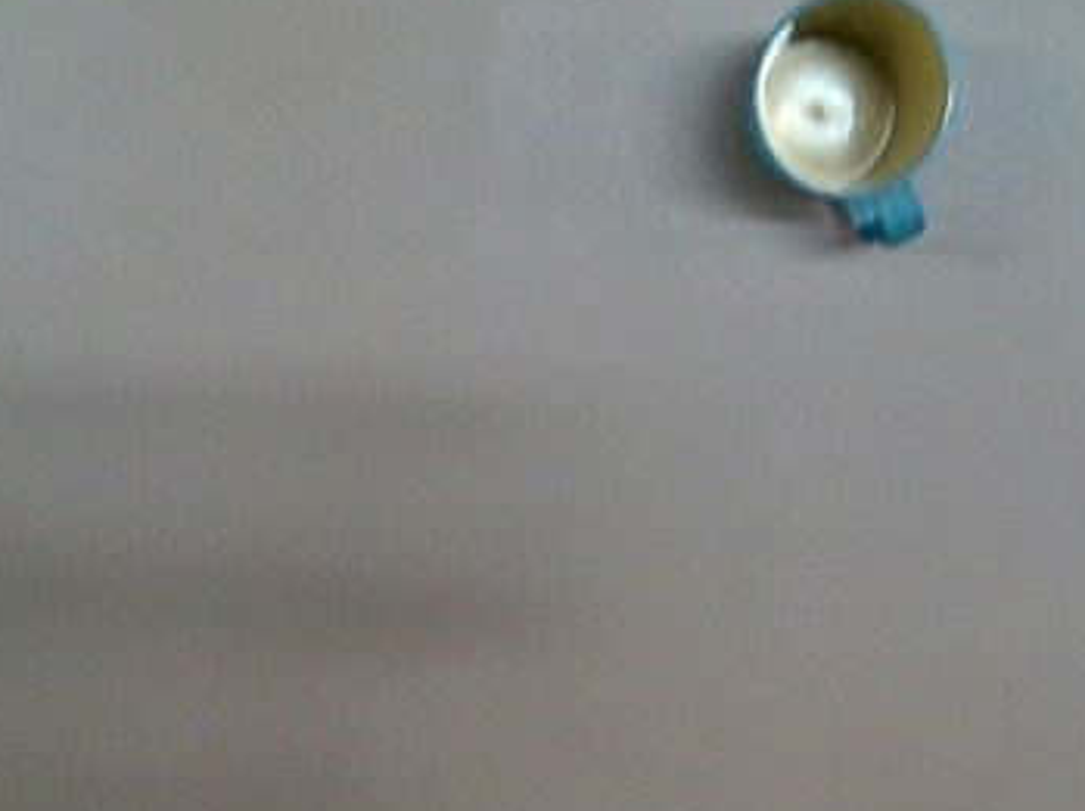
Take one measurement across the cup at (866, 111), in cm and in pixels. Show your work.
Actual size ≈ 9.3 cm
Edge pixels: (750, 87), (942, 128)
Apparent size = √((942 - 750)² + (128 - 87)²) = 196 px
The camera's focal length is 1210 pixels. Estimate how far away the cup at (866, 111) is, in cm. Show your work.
Depth = focal length · actual size / apparent size = 1210 · 9.3 / 196 = 57.4 cm
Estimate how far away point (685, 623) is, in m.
0.65
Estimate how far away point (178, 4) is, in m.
0.58
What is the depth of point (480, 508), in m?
0.64
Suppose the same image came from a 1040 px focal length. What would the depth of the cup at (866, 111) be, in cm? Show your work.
Depth = focal length · actual size / apparent size = 1040 · 9.3 / 196 = 49.3 cm
